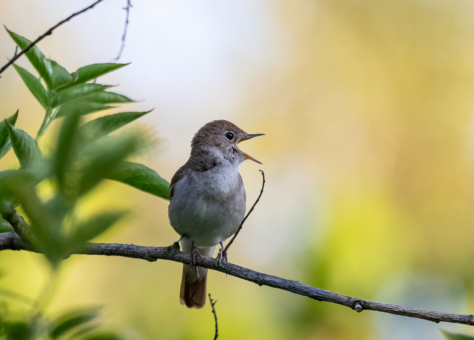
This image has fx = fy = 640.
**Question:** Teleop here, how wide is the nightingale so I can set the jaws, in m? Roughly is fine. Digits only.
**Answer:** 0.06

